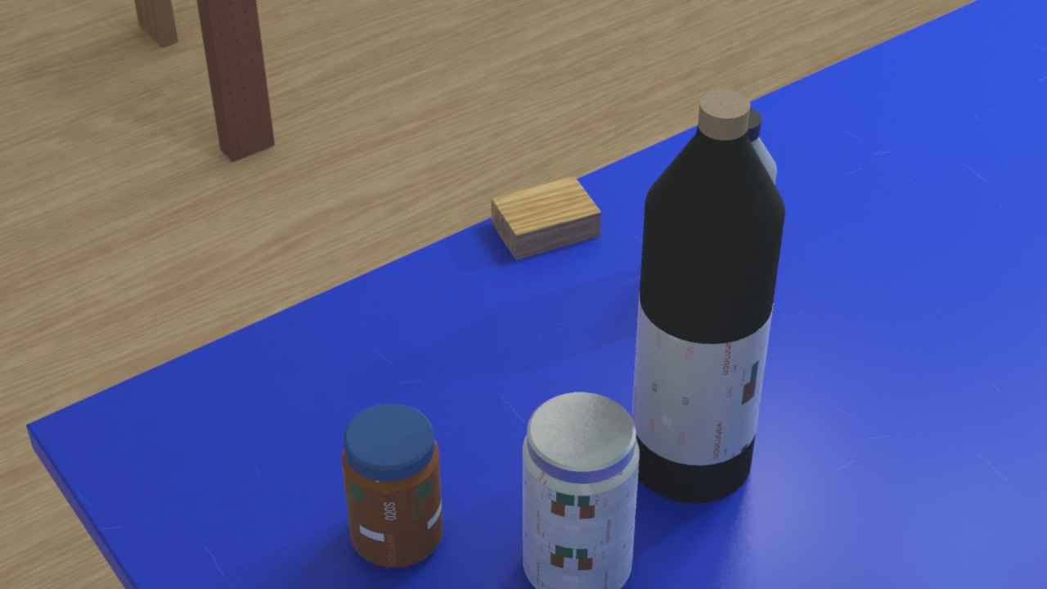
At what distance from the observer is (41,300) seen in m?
2.290

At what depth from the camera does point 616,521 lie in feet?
3.373

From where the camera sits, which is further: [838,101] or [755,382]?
[838,101]

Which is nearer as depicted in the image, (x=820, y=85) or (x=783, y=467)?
(x=783, y=467)

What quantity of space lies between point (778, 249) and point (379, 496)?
11.80 inches

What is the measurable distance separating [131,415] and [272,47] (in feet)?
5.385

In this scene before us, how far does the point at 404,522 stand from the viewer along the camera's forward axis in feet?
3.501

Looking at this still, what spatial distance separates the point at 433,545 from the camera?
1.103 metres

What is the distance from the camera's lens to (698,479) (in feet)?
3.702

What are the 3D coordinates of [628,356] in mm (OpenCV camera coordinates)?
(81, 48, 1256)

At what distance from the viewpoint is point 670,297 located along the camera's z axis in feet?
3.372

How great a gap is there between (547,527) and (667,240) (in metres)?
0.197

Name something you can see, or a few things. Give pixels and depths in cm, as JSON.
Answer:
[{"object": "bottle", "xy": [705, 308], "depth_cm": 102.2}, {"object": "block", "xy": [545, 218], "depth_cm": 133.9}]

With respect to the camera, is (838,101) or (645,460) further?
(838,101)

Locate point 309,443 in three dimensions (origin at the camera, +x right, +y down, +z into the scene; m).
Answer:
(-0.156, 0.109, 1.189)

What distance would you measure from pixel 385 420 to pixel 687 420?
20.2 cm

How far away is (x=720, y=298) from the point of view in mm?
1016

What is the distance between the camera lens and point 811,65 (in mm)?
2723
